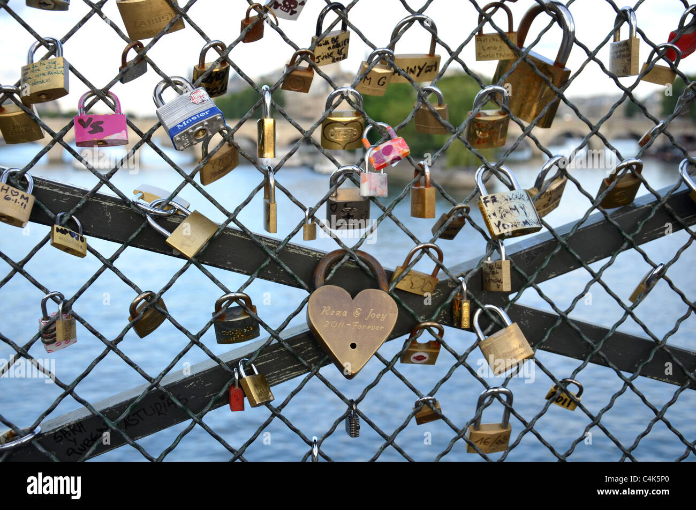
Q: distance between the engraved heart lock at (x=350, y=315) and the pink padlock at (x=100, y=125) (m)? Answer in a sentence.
I'd say 0.210 metres.
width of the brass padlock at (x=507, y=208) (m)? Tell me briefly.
Just about 0.036 metres.
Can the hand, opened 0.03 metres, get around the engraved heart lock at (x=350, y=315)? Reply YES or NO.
NO.
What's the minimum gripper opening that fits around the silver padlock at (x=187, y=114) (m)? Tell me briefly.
Best guess: 0.036 metres.
